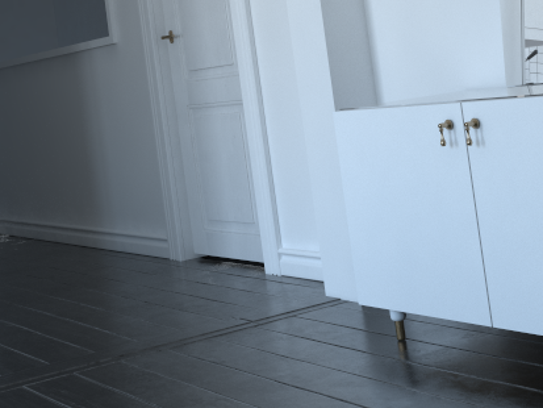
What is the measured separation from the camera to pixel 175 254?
5955 mm

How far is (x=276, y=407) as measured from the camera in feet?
10.5

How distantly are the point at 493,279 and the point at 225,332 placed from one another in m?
1.24

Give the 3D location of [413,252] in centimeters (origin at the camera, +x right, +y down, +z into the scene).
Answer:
(41, 14, 348)

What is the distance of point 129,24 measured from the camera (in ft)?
19.8

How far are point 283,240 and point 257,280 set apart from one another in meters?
0.21

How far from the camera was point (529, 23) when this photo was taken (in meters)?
3.63

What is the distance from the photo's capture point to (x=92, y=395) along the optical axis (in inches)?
140

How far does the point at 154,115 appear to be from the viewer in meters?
5.92

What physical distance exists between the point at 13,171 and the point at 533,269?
5.39 m

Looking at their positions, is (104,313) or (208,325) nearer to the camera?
(208,325)

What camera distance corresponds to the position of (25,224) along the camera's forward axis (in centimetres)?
780

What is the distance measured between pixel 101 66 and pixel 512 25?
3.23 meters

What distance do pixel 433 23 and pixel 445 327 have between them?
3.41 feet

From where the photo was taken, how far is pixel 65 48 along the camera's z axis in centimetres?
675

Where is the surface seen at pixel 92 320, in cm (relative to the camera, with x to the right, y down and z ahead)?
(-71, 46, 468)

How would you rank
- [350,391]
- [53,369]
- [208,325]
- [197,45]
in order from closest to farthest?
[350,391] < [53,369] < [208,325] < [197,45]

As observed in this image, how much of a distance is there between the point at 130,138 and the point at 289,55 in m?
1.67

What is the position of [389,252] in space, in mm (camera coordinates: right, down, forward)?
(355, 139, 3574)

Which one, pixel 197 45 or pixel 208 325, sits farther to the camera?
pixel 197 45

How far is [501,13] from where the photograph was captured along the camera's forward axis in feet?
12.2

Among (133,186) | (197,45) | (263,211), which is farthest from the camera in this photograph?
(133,186)

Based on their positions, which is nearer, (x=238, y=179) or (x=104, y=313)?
(x=104, y=313)
